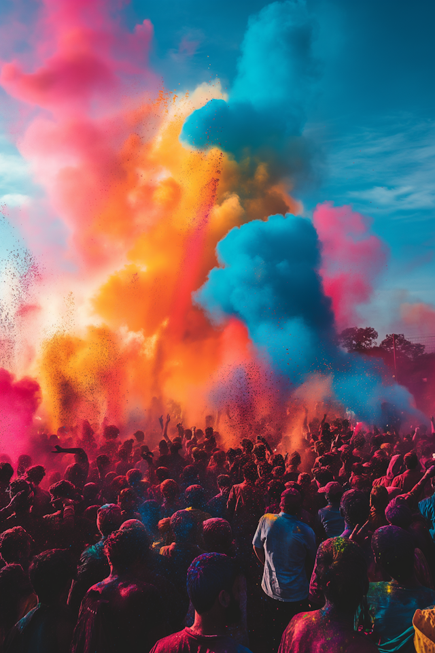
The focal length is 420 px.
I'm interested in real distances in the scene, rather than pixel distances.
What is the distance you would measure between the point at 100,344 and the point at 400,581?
72.1 ft

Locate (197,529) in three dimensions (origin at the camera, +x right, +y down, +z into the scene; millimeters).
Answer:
(-186, 1881, 3930)

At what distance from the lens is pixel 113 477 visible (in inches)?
231

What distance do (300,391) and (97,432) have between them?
10.1m

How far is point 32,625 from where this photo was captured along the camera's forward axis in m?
2.31

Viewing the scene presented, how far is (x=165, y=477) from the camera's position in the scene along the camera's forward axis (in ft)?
17.2

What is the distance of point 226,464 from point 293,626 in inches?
173

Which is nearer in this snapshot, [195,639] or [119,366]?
[195,639]

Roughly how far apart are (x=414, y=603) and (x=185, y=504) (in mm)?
2495

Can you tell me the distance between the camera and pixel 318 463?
239 inches

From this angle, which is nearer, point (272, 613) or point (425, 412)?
point (272, 613)

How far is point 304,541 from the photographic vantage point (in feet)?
11.2

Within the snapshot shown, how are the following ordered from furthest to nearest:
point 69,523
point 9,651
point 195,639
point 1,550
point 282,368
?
point 282,368 > point 69,523 > point 1,550 > point 9,651 > point 195,639

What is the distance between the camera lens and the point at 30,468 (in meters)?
5.27

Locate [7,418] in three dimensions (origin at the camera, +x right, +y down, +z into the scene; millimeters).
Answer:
(-8171, 3589, 16516)

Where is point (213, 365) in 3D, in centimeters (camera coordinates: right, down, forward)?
(-24, 214, 2325)

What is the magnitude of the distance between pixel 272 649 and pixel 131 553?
7.46ft

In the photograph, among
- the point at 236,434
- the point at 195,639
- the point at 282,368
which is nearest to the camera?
the point at 195,639

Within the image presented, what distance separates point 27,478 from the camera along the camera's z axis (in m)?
5.21

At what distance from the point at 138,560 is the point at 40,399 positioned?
690 inches

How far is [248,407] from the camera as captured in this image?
20.5 metres

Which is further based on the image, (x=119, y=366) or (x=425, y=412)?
(x=425, y=412)

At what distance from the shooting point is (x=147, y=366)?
2300cm
